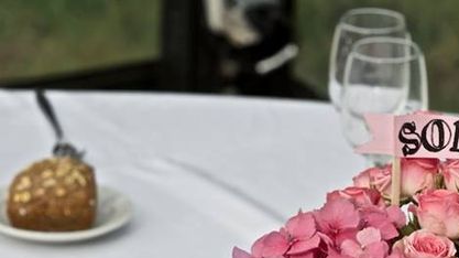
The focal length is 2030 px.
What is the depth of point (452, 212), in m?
1.117
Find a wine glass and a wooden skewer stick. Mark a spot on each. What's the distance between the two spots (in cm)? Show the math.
Wine glass: pixel (381, 84), depth ≈ 174.1 cm
Wooden skewer stick: pixel (396, 181), depth ≈ 116.7 cm
Gap in the image plane ≈ 10.7 cm
Depth gap = 174.1 - 116.7 = 57.4 cm
Total distance = √(gap in the image plane² + depth gap²) = √(10.7² + 57.4²) = 58.4 cm
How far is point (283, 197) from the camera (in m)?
1.830
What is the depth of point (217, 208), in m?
1.786
